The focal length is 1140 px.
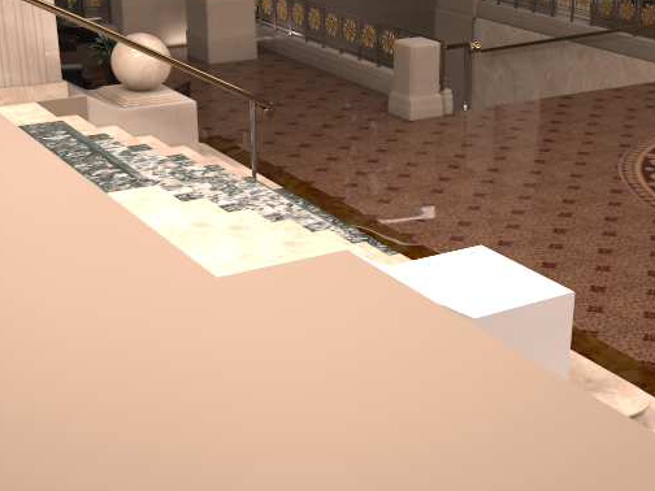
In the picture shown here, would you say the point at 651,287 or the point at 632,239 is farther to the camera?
the point at 632,239

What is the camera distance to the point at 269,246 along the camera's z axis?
6.62 m

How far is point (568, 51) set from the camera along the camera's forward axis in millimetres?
16935

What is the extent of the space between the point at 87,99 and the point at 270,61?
620 cm

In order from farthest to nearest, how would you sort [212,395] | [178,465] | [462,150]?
[462,150] > [212,395] > [178,465]

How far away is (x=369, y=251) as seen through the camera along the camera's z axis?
800 centimetres

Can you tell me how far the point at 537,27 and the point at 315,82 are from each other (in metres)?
4.86

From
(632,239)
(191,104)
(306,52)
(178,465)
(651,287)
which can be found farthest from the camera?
(306,52)

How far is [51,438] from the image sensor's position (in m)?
4.34

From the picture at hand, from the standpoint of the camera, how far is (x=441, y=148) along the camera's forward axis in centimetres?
1151

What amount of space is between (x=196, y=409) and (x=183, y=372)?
0.34 metres

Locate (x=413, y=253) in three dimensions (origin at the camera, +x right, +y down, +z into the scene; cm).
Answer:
(67, 7, 878)

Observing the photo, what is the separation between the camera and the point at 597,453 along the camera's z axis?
416cm

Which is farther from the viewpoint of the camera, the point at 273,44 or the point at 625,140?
the point at 273,44

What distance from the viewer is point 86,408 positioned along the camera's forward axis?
4550 millimetres

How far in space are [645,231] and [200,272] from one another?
4.66 m

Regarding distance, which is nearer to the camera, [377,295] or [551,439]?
[551,439]

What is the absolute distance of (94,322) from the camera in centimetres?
531

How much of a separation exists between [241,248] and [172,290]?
0.64 m

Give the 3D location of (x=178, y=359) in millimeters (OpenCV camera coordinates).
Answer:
(-635, 489, 4947)

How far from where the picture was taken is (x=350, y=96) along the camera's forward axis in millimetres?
13574

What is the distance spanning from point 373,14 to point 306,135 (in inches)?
593

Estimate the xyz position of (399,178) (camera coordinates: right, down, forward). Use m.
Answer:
(0.67, -0.61, 10.58)
